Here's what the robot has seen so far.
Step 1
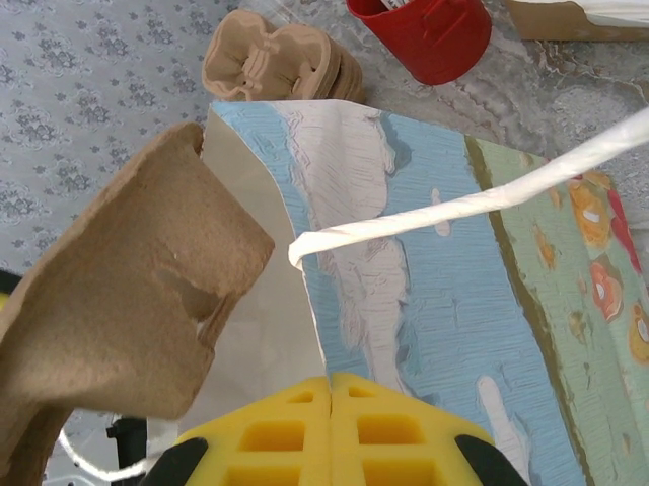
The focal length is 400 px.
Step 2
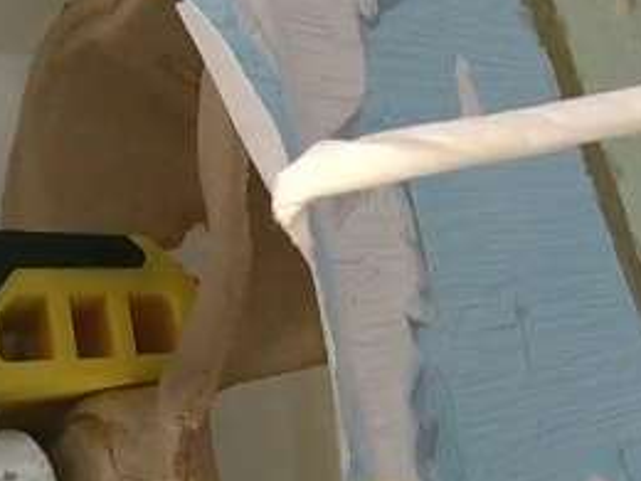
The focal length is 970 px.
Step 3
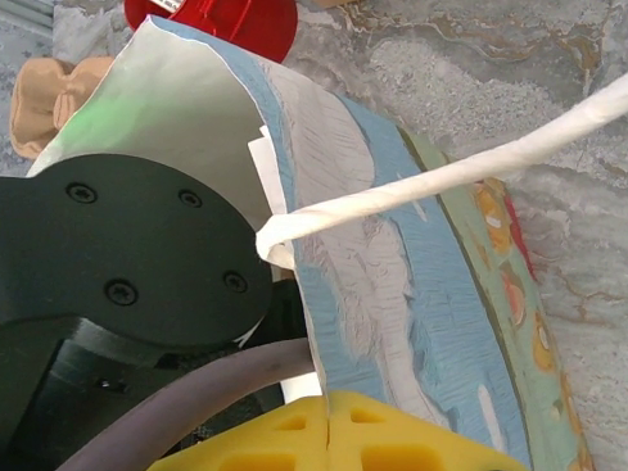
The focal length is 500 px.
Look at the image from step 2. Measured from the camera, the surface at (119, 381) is 157 millimetres away.
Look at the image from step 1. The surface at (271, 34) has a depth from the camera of 439 millimetres.
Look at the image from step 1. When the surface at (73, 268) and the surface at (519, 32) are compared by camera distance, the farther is the surface at (519, 32).
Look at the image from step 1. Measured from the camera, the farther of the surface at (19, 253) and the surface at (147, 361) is the surface at (19, 253).
